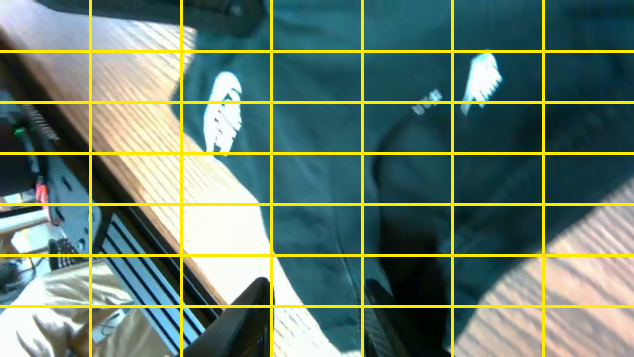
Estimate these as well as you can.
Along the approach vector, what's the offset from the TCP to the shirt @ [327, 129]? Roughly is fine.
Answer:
8 cm
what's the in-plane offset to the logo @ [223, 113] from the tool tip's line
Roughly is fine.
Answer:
left by 5 cm, up by 3 cm
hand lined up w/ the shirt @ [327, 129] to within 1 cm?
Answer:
no
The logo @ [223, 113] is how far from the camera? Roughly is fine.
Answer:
19 cm
